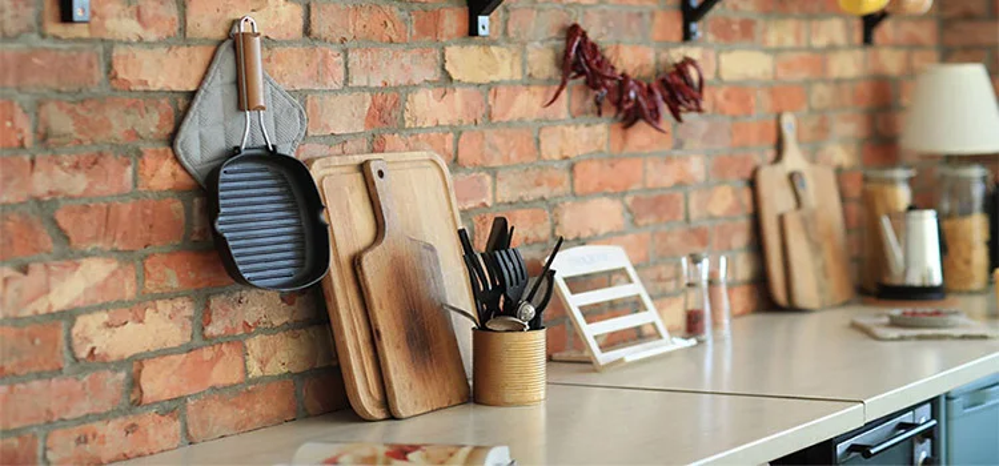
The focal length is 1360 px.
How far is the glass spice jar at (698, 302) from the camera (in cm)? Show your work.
Endpoints: (696, 252), (698, 340)
Real span ≈ 19.0 cm
Span in the image = √((698 − 696)² + (340 − 252)²) = 88 px
Depth = focal length × real span / span in the image = 1360 × 19.0 / 88 = 293.6 cm
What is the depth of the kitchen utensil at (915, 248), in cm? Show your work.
Endpoints: (910, 209), (910, 299)
Real span ≈ 22.8 cm
Span in the image = 299 − 209 = 90 px
Depth = focal length × real span / span in the image = 1360 × 22.8 / 90 = 344.5 cm
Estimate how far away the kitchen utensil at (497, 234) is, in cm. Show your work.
Endpoints: (501, 216), (492, 252)
Real span ≈ 6.5 cm
Span in the image = √((501 − 492)² + (252 − 216)²) = 37 px
Depth = focal length × real span / span in the image = 1360 × 6.5 / 37 = 238.9 cm
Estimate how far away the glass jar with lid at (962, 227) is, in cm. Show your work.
Endpoints: (961, 164), (963, 293)
Real span ≈ 33.8 cm
Span in the image = √((963 − 961)² + (293 − 164)²) = 129 px
Depth = focal length × real span / span in the image = 1360 × 33.8 / 129 = 356.3 cm
